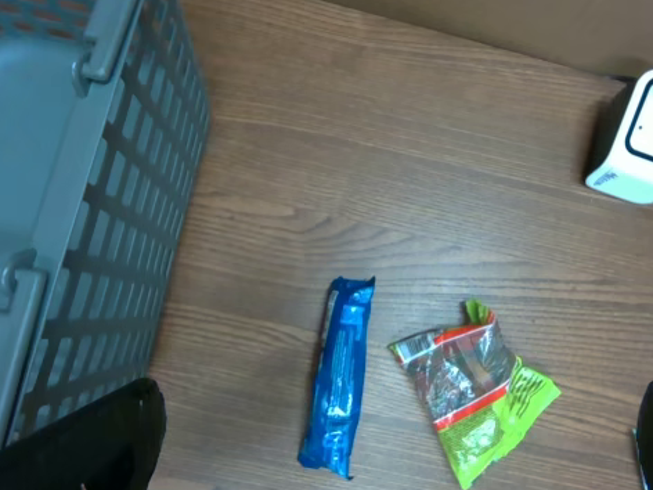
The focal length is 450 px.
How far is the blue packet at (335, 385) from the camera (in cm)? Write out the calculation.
Actual span ≈ 17.4 cm
Edges: (324, 466), (351, 280)
Apparent span = √((351 - 324)² + (466 - 280)²) = 188 px
Depth = focal length × actual span / apparent span = 450 × 17.4 / 188 = 41.6 cm
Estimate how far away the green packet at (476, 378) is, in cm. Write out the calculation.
Actual span ≈ 14.2 cm
Edges: (449, 329), (514, 446)
Apparent span = √((514 - 449)² + (446 - 329)²) = 134 px
Depth = focal length × actual span / apparent span = 450 × 14.2 / 134 = 47.7 cm
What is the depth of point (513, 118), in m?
0.541
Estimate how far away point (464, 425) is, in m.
0.439
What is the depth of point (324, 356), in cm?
43.1
